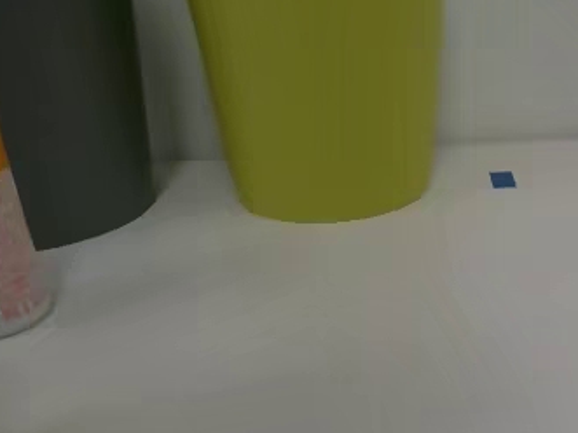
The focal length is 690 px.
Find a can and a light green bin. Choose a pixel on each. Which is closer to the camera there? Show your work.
Can: at (9, 285), depth ≈ 36.4 cm
Light green bin: at (318, 21), depth ≈ 42.5 cm
Compare the depths: 36.4 < 42.5
Closer: can
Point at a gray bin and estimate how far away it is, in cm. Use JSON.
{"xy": [53, 21], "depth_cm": 42.5}
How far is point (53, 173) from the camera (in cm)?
46.2
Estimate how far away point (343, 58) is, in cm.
44.1
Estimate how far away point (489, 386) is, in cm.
31.7
